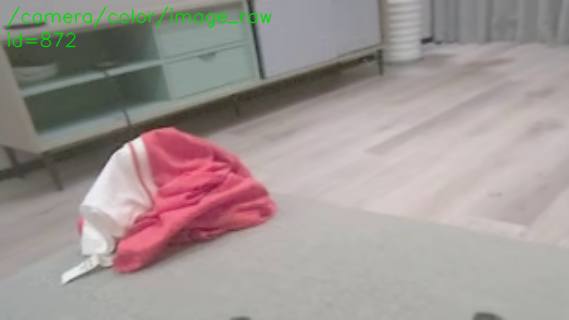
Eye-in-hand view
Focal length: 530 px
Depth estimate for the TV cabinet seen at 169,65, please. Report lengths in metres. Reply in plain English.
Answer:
In camera coordinates, the TV cabinet seen at 169,65 has a depth of 2.25 m.
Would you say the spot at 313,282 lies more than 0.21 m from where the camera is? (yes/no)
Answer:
Yes
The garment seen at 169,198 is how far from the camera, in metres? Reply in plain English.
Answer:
The garment seen at 169,198 sits 0.51 m from the camera.
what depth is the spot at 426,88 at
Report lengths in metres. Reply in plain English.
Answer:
The spot at 426,88 is at a depth of 2.75 m.
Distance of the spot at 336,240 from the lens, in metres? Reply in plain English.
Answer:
From the lens, the spot at 336,240 is about 0.46 m away.
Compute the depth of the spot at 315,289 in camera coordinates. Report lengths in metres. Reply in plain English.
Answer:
Relative to the camera, the spot at 315,289 sits at a depth of 0.37 m.
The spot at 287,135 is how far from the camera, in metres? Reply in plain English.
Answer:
The depth of the spot at 287,135 is 2.27 m.
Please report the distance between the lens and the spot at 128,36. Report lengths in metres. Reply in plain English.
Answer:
Measured from the camera, the spot at 128,36 is 2.29 m away.
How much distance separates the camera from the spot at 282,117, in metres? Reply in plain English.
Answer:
Along the camera's viewing axis, the spot at 282,117 is 2.56 m out.
